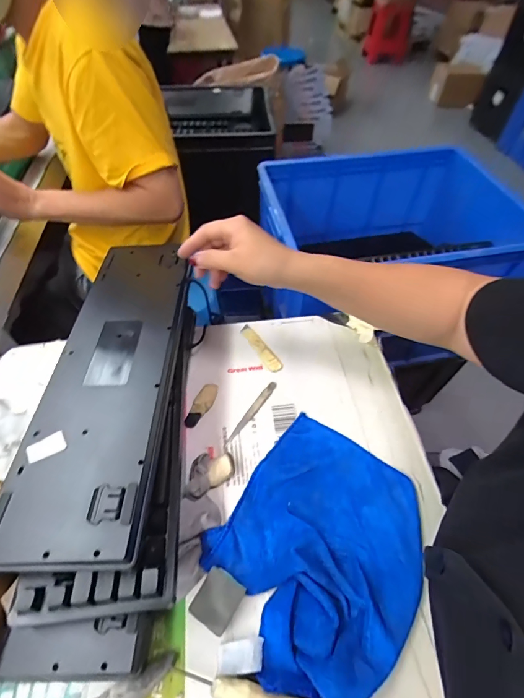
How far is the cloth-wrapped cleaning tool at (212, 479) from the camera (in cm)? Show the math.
Opposite edges: (183, 492), (233, 460)
Physical span across the line of sight ≈ 7.1 cm
Span in the image = √((233 − 183)² + (492 − 460)²) = 59 px
Focal length ≈ 350 px
Distance from the camera = focal length × physical span / span in the image = 350 × 7.1 / 59 = 42.1 cm
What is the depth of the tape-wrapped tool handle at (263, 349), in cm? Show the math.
Opposite edges: (241, 328), (278, 371)
Physical span across the line of sight ≈ 8.9 cm
Span in the image = √((278 − 241)² + (371 − 328)²) = 57 px
Distance from the camera = focal length × physical span / span in the image = 350 × 8.9 / 57 = 54.6 cm
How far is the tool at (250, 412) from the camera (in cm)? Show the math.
Opposite edges: (275, 382), (224, 449)
Physical span across the line of sight ≈ 11.6 cm
Span in the image = √((275 − 224)² + (449 − 382)²) = 84 px
Distance from the camera = focal length × physical span / span in the image = 350 × 11.6 / 84 = 48.3 cm
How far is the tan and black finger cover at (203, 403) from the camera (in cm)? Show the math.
Opposite edges: (214, 384), (187, 428)
Physical span across the line of sight ≈ 7.1 cm
Span in the image = √((214 − 187)² + (428 − 384)²) = 52 px
Distance from the camera = focal length × physical span / span in the image = 350 × 7.1 / 52 = 47.8 cm
